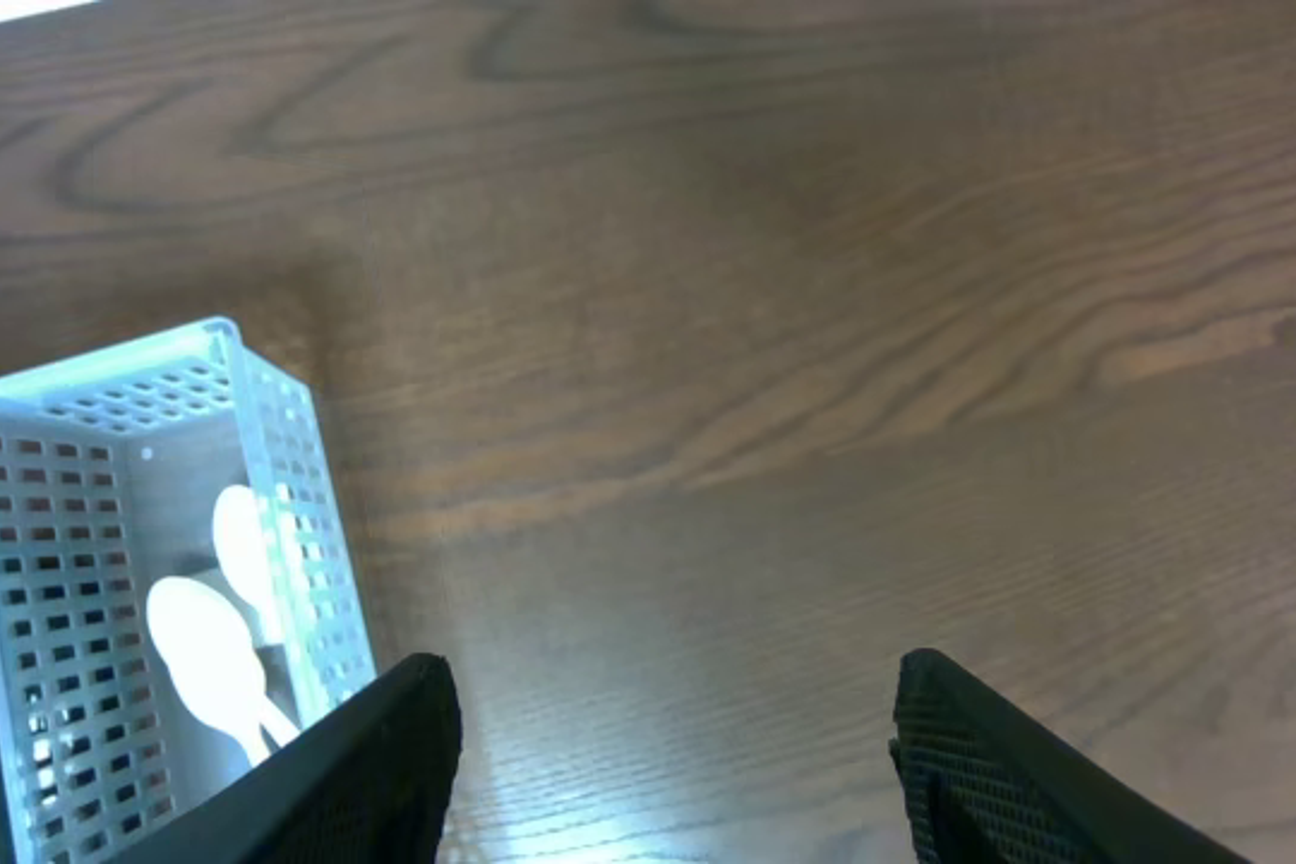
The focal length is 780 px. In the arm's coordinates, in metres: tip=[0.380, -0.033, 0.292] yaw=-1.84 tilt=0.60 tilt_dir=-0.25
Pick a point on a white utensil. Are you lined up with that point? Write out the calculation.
White utensil: at (198, 625)
Spot straight below the gripper: (670, 601)
Gap right in the picture ≈ -0.229 m
Gap up in the picture ≈ -0.013 m
Picture right, in the arm's axes = (cos(yaw), sin(yaw)) = (cos(-1.84), sin(-1.84)) = (-0.266, -0.964)
Picture up, in the arm's axes = (-sin(yaw), cos(yaw)) = (0.964, -0.266)
Move = gap right · picture right + gap up · picture up = -0.229 · (-0.266, -0.964) + (-0.013) · (0.964, -0.266) = (0.048, 0.224) m
New position = tip + move = (0.380, -0.033) + (0.048, 0.224) = (0.428, 0.191) m
Length of the move = √(0.048² + 0.224²) = 0.229 m
Lined up (within 0.02 m)? 0.229 ≥ 0.02, so no
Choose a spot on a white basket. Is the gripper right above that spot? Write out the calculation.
White basket: at (106, 440)
Spot straight below the gripper: (670, 601)
Gap right in the picture ≈ -0.285 m
Gap up in the picture ≈ 0.077 m
Picture right, in the arm's axes = (cos(yaw), sin(yaw)) = (cos(-1.84), sin(-1.84)) = (-0.266, -0.964)
Picture up, in the arm's axes = (-sin(yaw), cos(yaw)) = (0.964, -0.266)
Move = gap right · picture right + gap up · picture up = -0.285 · (-0.266, -0.964) + 0.077 · (0.964, -0.266) = (0.150, 0.254) m
New position = tip + move = (0.380, -0.033) + (0.150, 0.254) = (0.530, 0.221) m
Length of the move = √(0.150² + 0.254²) = 0.295 m
Lined up (within 0.02 m)? 0.295 ≥ 0.02, so no
